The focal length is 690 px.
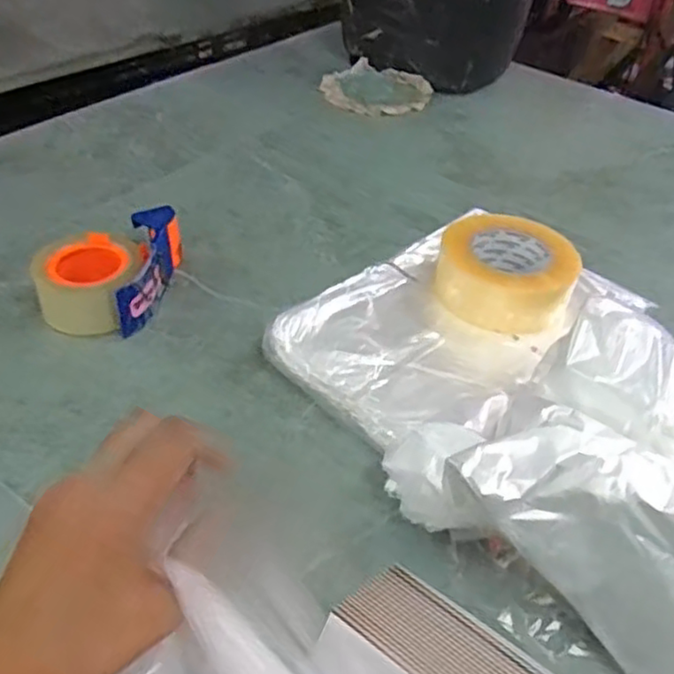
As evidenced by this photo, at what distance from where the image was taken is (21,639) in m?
0.24

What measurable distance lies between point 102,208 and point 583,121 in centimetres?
76.9

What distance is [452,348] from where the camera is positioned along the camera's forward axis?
63.2 centimetres

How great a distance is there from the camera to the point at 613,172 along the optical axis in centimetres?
100.0

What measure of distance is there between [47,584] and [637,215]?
0.87 metres

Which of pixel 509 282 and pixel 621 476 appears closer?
pixel 621 476

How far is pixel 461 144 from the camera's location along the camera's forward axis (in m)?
1.03

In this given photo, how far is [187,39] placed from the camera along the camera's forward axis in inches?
68.38

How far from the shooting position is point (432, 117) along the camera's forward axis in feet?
3.62

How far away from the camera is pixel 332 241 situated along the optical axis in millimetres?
807

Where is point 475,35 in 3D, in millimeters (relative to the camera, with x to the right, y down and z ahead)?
(226, -492, 1131)

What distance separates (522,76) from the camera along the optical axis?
1.27 metres

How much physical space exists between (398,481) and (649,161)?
0.77 meters

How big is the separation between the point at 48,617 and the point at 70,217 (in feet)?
2.19

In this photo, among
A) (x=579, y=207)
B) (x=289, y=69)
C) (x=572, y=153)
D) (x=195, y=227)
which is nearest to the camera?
(x=195, y=227)

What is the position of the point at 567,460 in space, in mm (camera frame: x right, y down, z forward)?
(142, 76, 425)

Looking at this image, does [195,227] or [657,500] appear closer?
[657,500]

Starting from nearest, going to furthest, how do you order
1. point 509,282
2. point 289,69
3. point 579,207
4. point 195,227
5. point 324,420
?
point 324,420, point 509,282, point 195,227, point 579,207, point 289,69

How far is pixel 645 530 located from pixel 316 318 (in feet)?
1.07

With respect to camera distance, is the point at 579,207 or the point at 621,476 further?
the point at 579,207

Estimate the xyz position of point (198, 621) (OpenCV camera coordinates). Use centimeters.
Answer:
(-5.0, 10.4, 25.2)

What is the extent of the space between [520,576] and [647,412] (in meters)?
0.14

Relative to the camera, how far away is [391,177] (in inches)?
36.84
